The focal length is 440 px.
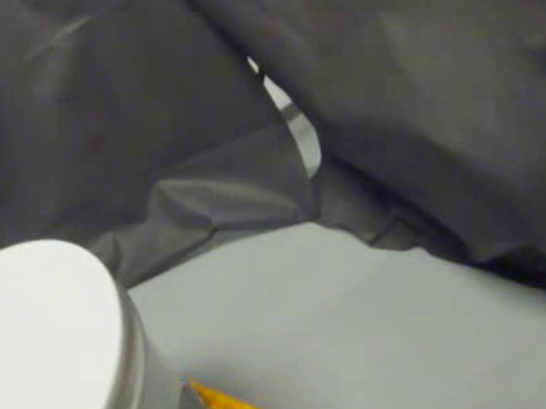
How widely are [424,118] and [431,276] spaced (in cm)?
34.5

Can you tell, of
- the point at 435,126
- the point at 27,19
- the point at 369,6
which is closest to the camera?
the point at 369,6

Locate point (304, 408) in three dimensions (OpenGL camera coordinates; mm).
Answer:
(85, -370, -653)

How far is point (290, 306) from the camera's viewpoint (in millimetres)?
873

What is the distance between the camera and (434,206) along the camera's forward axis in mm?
764

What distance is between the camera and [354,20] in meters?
0.591

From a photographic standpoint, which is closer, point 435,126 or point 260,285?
point 435,126

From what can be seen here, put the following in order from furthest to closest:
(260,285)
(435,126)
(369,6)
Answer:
(260,285)
(435,126)
(369,6)

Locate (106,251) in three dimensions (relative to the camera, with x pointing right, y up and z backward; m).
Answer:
(-0.421, -0.138, -1.047)

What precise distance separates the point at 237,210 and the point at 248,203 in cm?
3.4

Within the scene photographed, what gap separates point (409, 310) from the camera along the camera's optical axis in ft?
2.494

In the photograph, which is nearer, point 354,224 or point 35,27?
point 35,27

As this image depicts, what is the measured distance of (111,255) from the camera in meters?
1.054

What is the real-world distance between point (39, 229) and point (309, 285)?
25.86 inches

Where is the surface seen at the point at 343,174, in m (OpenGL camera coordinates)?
(0.171, 0.079, -1.018)

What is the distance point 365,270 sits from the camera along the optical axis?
0.889 metres

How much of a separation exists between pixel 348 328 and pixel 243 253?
399mm

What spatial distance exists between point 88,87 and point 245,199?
0.487 metres

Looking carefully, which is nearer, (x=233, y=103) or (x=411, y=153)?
(x=411, y=153)

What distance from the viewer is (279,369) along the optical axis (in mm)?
744

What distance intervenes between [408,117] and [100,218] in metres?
0.776

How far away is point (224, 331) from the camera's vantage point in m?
0.873

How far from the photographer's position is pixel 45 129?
852mm
